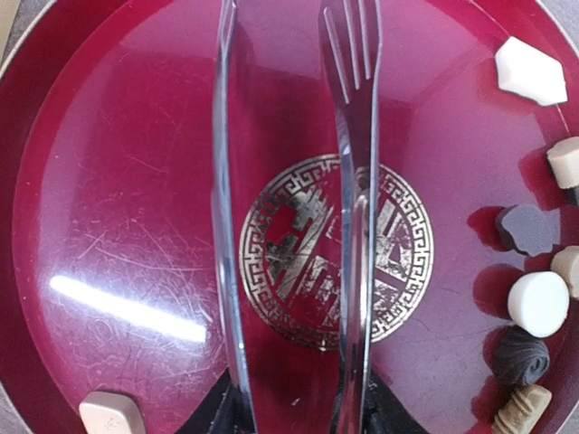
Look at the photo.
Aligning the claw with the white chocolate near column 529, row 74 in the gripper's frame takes 0.098 metres to the right and 0.104 metres up.
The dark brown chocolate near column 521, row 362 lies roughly 0.095 metres from the fingertips.
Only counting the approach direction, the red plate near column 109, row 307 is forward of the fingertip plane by 0.013 metres.
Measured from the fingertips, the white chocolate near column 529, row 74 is 0.150 metres away.
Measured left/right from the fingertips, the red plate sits 0.072 metres to the left.
